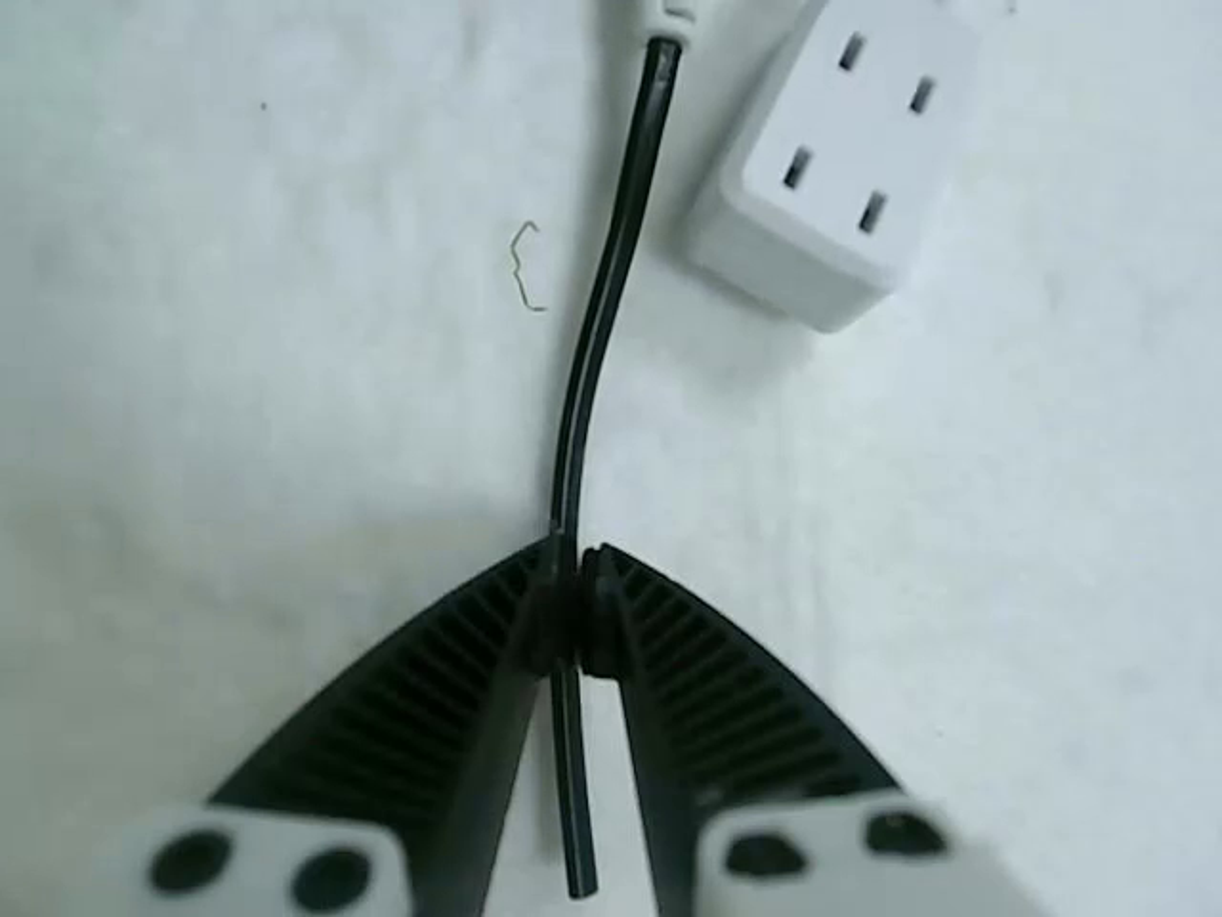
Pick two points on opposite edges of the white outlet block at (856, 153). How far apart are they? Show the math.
Actual span ≈ 2.8 cm
Edges: (755, 97), (936, 197)
Span in the image = √((936 − 755)² + (197 − 97)²) = 207 px
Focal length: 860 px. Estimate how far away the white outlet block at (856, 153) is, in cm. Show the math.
Depth = focal length × actual span ÷ span in the image = 860 × 2.8 ÷ 207 = 11.6 cm
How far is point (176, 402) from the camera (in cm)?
12.6
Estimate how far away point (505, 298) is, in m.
0.13
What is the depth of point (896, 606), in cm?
14.4
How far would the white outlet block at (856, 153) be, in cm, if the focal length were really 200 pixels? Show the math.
Depth = focal length × actual span ÷ span in the image = 200 × 2.8 ÷ 207 = 2.7 cm
